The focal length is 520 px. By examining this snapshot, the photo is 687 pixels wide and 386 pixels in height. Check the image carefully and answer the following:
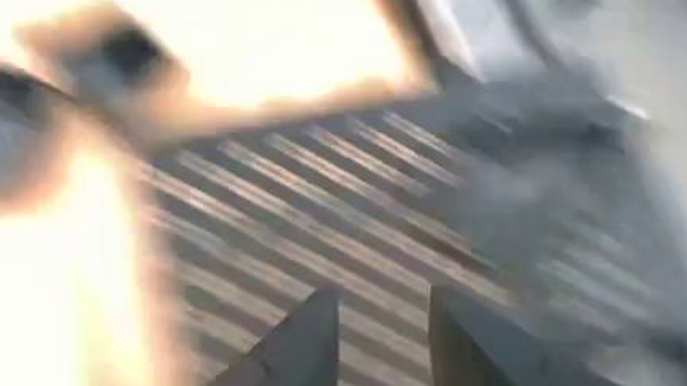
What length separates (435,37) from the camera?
40.3cm

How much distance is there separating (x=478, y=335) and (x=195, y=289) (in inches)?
9.42

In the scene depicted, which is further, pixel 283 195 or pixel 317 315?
pixel 283 195

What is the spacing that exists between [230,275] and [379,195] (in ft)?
0.36

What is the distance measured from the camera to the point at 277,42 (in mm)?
374

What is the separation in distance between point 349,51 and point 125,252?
211mm

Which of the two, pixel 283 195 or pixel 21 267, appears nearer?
pixel 21 267

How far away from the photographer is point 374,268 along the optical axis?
32.5 centimetres

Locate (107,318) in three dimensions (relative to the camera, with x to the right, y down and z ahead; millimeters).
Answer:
(-127, 68, 274)

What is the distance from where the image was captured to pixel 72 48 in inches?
13.06

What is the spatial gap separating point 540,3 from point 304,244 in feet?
5.71

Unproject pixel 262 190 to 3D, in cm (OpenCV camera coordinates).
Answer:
(-5.1, -0.1, 32.6)

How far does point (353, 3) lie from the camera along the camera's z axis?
1.332 feet

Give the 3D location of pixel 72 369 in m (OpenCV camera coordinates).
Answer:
(-0.140, 0.091, 0.260)

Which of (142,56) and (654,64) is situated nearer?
(142,56)

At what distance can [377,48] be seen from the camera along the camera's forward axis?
1.296ft

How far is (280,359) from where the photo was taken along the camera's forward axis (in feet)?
0.23

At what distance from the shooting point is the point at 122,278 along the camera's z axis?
284 mm

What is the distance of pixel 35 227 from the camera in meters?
0.28

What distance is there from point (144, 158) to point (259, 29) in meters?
0.13

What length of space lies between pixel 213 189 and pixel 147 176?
0.04 metres

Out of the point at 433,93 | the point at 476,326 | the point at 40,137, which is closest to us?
the point at 476,326

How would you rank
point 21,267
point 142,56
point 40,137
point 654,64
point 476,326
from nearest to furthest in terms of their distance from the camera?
1. point 476,326
2. point 21,267
3. point 40,137
4. point 142,56
5. point 654,64
